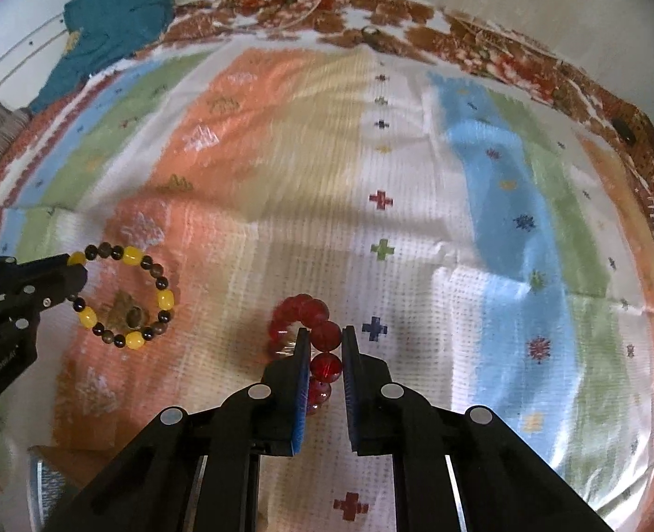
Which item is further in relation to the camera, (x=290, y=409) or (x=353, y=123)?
(x=353, y=123)

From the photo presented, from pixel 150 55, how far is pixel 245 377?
0.688 m

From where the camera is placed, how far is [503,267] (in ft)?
0.644

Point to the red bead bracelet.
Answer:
(326, 337)

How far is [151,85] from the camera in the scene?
32.8 centimetres

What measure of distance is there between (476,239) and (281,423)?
0.683ft

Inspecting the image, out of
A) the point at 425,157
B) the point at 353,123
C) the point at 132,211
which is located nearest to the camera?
the point at 132,211

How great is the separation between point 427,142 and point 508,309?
7.39 inches

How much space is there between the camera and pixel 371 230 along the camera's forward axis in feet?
0.661

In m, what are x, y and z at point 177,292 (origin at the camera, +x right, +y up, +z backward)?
(-0.107, -0.019, -0.185)

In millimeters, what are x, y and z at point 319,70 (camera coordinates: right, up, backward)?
(-11, 271, -332)

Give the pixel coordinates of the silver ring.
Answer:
[133,316]

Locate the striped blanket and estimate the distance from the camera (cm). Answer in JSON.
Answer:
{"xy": [424, 151], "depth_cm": 25.9}

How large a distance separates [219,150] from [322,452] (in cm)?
26.9

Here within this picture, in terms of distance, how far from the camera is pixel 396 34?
17.21 inches

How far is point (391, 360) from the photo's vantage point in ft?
0.551

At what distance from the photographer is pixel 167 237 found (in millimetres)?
200

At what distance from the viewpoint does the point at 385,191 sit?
0.229 m

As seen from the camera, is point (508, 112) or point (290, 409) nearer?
point (290, 409)

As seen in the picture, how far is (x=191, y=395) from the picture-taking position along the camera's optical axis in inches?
6.06
